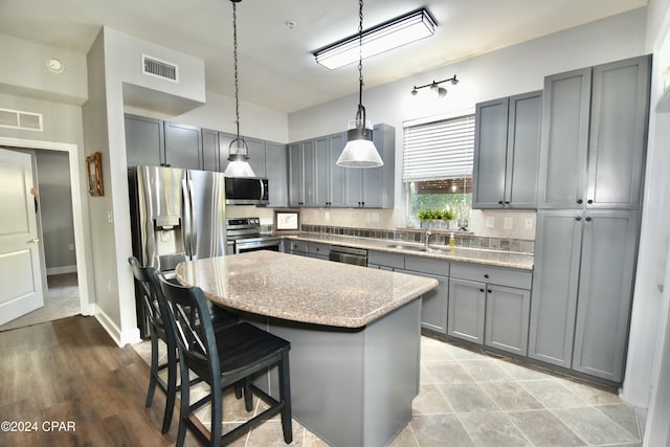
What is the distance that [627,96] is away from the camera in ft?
6.46

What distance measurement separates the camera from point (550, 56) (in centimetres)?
265

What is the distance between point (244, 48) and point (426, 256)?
9.08 feet

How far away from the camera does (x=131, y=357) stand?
262cm

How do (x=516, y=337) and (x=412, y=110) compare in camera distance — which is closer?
(x=516, y=337)

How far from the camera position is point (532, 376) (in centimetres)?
229

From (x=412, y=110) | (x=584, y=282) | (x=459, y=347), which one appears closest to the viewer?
(x=584, y=282)

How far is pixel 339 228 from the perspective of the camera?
4453mm

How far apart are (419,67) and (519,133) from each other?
142 centimetres

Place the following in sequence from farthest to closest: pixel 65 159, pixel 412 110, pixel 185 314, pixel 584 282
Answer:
1. pixel 65 159
2. pixel 412 110
3. pixel 584 282
4. pixel 185 314

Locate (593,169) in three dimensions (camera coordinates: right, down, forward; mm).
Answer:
(1878, -396, 2100)

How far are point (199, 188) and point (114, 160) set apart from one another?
78cm

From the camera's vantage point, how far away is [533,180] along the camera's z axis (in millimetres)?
2504

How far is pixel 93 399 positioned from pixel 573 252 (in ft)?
12.1

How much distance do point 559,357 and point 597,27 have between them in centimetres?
273

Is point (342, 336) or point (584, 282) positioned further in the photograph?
point (584, 282)

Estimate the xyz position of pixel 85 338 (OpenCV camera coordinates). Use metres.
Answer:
(-2.56, 1.18, 2.96)

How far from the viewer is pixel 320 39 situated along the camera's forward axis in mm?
2742

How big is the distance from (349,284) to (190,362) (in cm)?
90

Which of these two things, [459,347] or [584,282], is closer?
[584,282]

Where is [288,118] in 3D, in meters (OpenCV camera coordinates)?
(-0.83, -1.86, 5.13)

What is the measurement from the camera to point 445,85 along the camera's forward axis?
3.27 metres

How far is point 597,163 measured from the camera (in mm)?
2082
